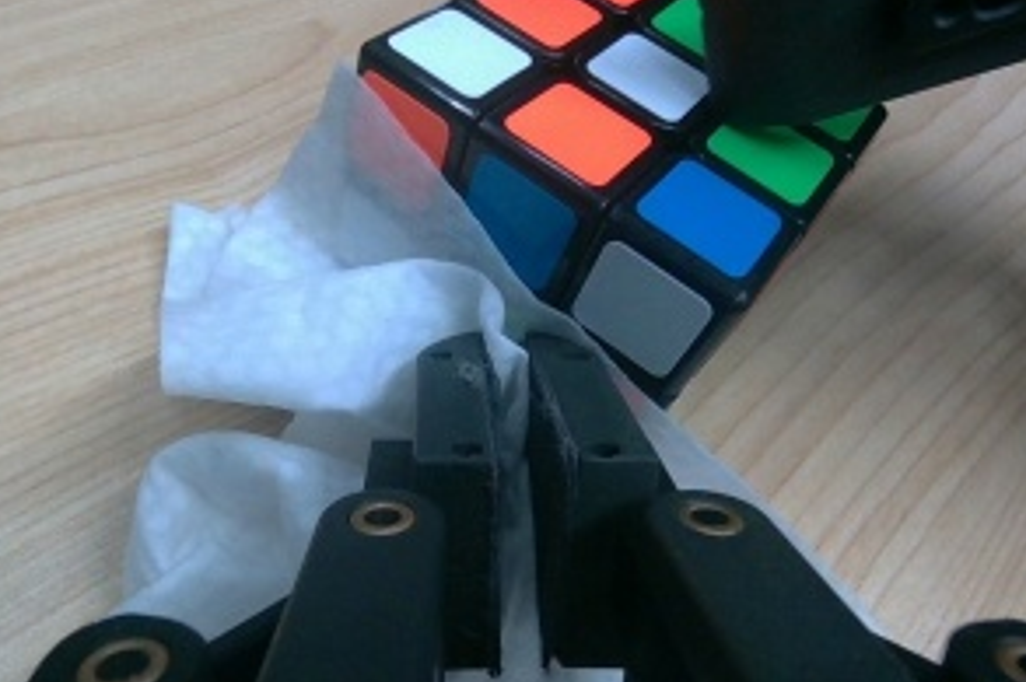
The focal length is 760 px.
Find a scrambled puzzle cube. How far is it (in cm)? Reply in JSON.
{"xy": [597, 148], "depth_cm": 9.1}
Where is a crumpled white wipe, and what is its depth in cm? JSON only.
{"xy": [302, 320], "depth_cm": 9.5}
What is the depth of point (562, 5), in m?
0.104
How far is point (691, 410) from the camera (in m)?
0.144
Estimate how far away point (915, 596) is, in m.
0.132
